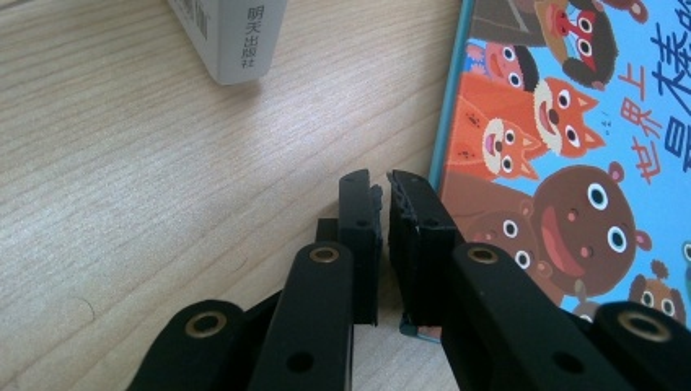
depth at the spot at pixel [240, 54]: 9 cm
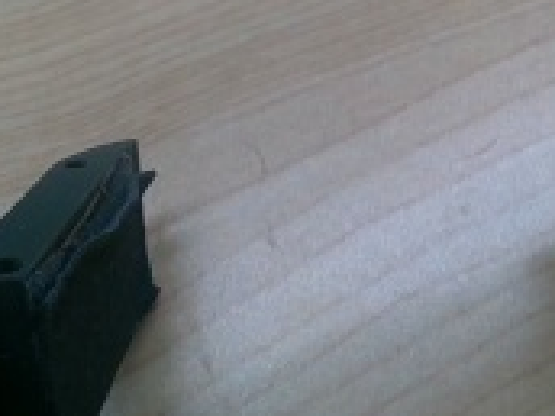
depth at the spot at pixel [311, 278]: 11 cm
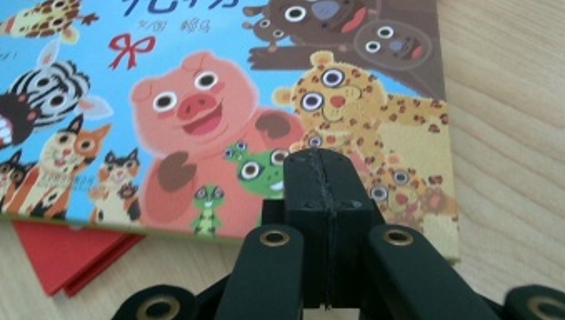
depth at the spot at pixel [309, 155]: 10 cm
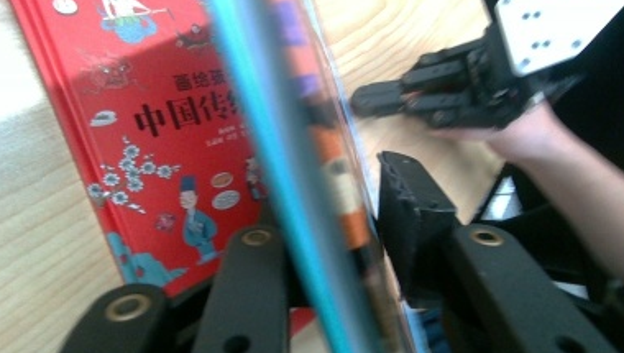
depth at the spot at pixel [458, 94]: 28 cm
